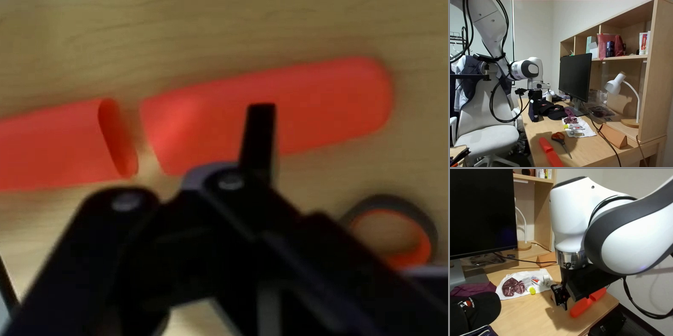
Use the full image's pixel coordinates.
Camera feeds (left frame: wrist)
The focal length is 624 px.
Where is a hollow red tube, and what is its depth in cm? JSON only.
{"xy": [26, 150], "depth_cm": 30.9}
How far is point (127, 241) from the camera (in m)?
0.100
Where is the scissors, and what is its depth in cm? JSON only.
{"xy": [415, 254], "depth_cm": 30.3}
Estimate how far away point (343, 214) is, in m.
0.312
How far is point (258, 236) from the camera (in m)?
0.096
